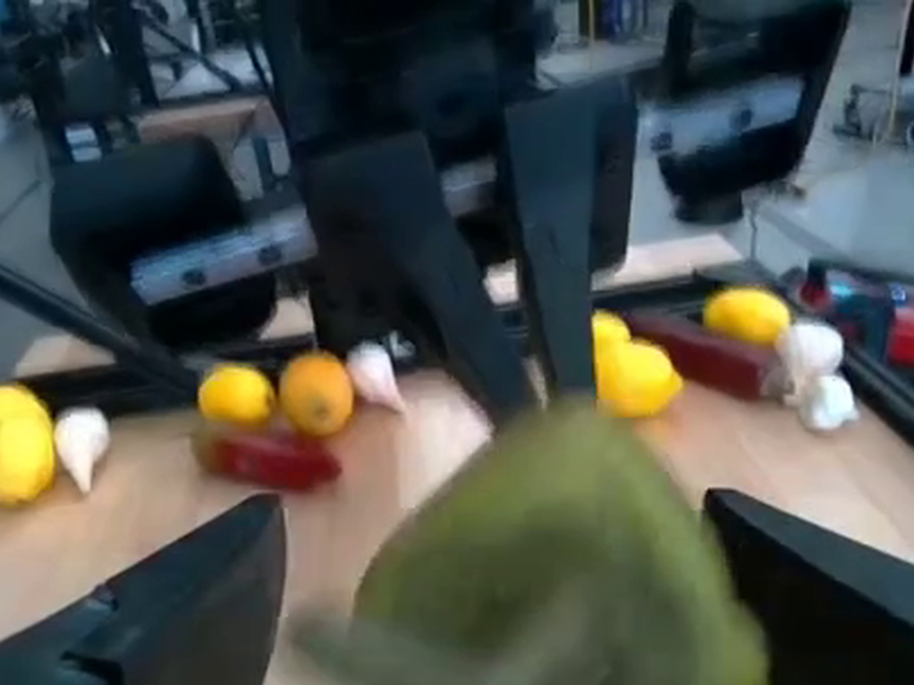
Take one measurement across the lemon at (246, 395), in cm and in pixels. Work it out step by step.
Physical size ≈ 5.9 cm
Opposite edges: (201, 389), (275, 400)
Apparent size = √((275 − 201)² + (400 − 389)²) = 75 px
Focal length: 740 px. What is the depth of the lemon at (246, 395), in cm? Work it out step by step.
Depth = focal length × physical size / apparent size = 740 × 5.9 / 75 = 58.2 cm
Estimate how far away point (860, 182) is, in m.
3.137
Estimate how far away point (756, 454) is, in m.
0.494
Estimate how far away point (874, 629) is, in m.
0.070
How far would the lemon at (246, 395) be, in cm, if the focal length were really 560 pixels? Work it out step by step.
Depth = focal length × physical size / apparent size = 560 × 5.9 / 75 = 44.1 cm
